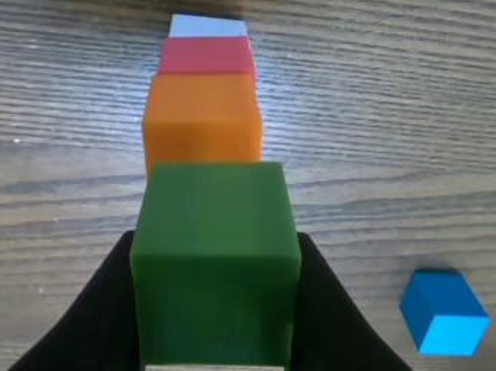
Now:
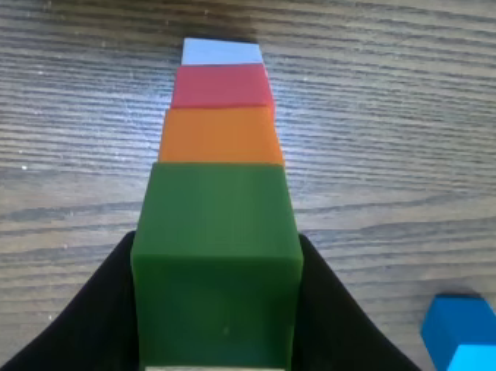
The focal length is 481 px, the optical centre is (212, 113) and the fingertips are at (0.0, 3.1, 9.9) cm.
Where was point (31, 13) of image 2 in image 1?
out of view
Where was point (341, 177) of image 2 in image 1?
[323, 152]
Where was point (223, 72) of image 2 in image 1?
[207, 42]
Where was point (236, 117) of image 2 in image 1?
[218, 84]
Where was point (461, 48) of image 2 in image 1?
[438, 28]
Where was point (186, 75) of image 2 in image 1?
[172, 44]
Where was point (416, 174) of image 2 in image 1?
[395, 150]
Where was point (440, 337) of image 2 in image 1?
[418, 311]
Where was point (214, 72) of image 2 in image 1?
[199, 42]
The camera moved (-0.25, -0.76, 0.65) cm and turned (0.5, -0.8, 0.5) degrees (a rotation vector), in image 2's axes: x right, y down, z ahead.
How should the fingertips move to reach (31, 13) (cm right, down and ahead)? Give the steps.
Match in image 1: out of view, so can't triangulate
Depth by eye: about 15.9 cm
Right of the camera = (x - centre x) * depth / focal length = (31 - 212) * 15.9 / 481 = -6.0 cm
Down from the camera = (y - centre y) * depth / focal length = (13 - 113) * 15.9 / 481 = -3.3 cm
From the fingertips = (right, down, depth) - fingertips = (-6.0, -3.3, 15.9) - (0.0, 3.1, 9.9) = (-6.0, -6.4, 6.0) cm
Between the fingers? no
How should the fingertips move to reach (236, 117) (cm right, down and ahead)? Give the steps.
Match in image 1: (218, 84)
Lens distortion: small
Corrected for the turn = (218, 84) rotated by (-0.5, 0.8, -0.5) degrees = (224, 88)
Parallax in y = 88 - 117 = -29 px
Pixels from centre = 88 - 113 = -25 px
Depth = (focal length * move down - pixels from centre * move ahead) / parallax = (481 * (-0.76) - (-25) * 0.65) / (-29) = (-365.56 - (-16.25)) / (-29) = -349.31 / (-29) = 12.0 cm
Right of the camera = (x - centre x) * depth / focal length = (236 - 212) * 12.0 / 481 = 0.6 cm
Down from the camera = (y - centre y) * depth / focal length = (117 - 113) * 12.0 / 481 = 0.1 cm
From the fingertips = (right, down, depth) - fingertips = (0.6, 0.1, 12.0) - (0.0, 3.1, 9.9) = (0.6, -3.0, 2.1) cm
Between the fingers? no
